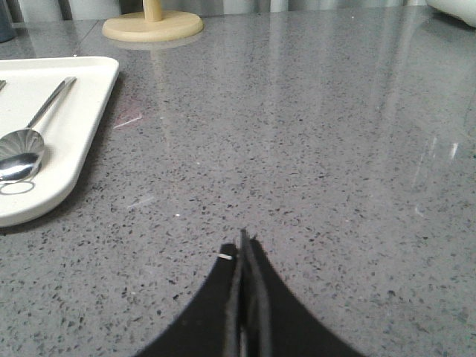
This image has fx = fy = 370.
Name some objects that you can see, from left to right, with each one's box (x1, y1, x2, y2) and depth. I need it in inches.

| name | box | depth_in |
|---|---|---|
| white tray | [0, 57, 118, 227] | 11.5 |
| metal spoon | [0, 77, 76, 184] | 9.8 |
| wooden paper towel holder | [102, 0, 204, 42] | 21.2 |

